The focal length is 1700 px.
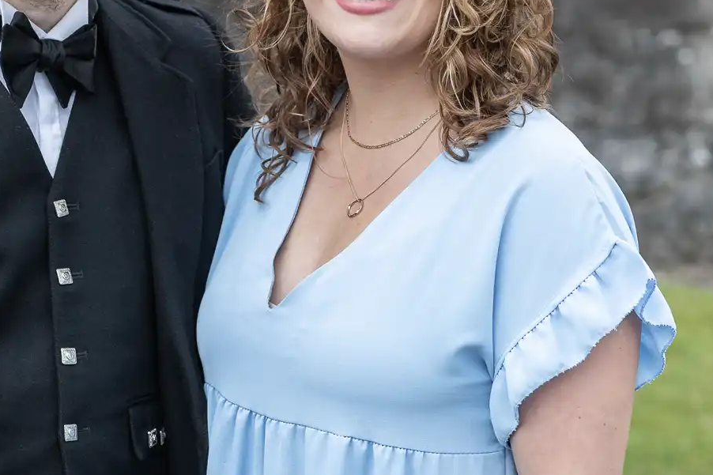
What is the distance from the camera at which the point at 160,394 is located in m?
2.55

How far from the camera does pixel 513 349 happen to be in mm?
2109

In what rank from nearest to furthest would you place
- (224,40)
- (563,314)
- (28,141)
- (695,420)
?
(563,314)
(28,141)
(224,40)
(695,420)

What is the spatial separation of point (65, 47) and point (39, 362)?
0.48 metres

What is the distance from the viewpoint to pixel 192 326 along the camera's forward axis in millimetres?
2572

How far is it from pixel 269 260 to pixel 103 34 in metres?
0.52

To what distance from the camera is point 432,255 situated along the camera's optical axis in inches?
86.3

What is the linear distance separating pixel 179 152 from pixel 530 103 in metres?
0.59

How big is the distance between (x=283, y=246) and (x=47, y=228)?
35 cm

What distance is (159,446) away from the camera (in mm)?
2550

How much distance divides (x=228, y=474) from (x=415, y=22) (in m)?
0.68

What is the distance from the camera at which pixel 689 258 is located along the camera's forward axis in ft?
29.4

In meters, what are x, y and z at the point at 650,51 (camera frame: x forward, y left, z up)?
(8.86, -1.50, 0.95)

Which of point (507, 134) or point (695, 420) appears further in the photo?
point (695, 420)

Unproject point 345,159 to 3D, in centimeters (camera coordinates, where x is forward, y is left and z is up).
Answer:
(247, 2, 11)

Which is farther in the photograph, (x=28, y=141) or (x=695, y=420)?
(x=695, y=420)

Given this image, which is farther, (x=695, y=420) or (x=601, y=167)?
(x=695, y=420)

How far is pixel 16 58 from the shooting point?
8.15 feet

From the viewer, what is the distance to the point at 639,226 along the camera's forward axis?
29.5 ft

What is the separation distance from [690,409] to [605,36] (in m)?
3.06

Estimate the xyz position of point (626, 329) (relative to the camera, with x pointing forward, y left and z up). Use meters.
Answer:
(2.15, -0.33, -0.11)

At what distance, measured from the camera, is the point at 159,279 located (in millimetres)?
2529

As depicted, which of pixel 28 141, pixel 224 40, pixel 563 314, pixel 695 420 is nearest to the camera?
pixel 563 314
